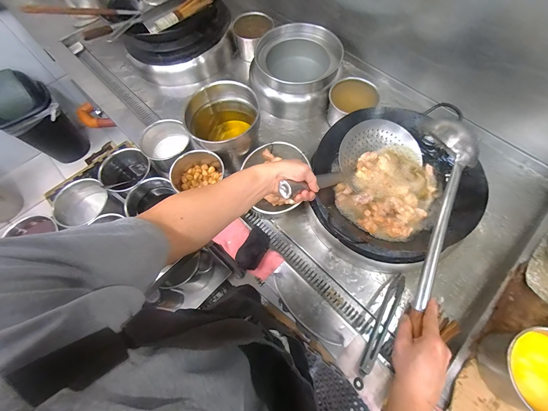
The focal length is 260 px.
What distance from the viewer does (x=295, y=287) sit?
0.68 m

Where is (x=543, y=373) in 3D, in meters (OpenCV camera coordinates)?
(0.552, 0.344, 0.523)

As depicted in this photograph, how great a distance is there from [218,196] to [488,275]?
81.6 cm

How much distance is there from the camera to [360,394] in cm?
56.8

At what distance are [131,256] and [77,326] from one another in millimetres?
107

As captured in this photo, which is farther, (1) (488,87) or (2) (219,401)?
(1) (488,87)

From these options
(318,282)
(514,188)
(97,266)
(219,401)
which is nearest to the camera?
(219,401)

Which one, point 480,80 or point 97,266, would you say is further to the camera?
point 480,80

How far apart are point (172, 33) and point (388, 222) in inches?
40.88

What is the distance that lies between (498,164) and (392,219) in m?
0.55

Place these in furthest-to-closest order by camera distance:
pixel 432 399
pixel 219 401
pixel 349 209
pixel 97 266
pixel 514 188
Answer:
1. pixel 514 188
2. pixel 349 209
3. pixel 432 399
4. pixel 97 266
5. pixel 219 401

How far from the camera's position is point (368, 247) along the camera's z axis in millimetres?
687

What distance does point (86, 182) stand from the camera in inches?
29.88

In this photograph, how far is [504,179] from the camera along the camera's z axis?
2.805 ft

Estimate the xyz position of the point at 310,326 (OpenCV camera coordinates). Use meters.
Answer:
(0.093, 0.305, 0.646)

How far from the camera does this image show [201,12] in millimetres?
996

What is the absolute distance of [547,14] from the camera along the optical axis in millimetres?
673

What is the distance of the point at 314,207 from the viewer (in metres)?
0.76

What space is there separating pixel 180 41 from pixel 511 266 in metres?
1.35

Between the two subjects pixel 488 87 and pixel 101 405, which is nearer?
pixel 101 405

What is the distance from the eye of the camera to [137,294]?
24.4cm

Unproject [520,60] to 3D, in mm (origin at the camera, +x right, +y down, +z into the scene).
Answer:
(725, -426, 752)

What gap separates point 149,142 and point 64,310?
767mm
